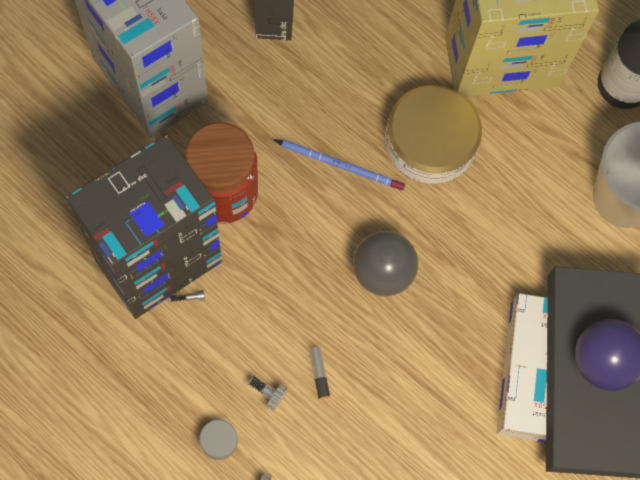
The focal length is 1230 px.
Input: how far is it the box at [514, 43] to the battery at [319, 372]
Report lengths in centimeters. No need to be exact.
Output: Straight line: 33 cm.
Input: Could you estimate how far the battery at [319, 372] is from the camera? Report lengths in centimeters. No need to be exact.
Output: Its depth is about 105 cm.
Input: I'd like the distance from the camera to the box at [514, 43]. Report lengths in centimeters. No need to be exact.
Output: I'd estimate 104 cm.
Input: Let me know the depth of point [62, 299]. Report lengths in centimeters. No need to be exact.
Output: It's 107 cm away.
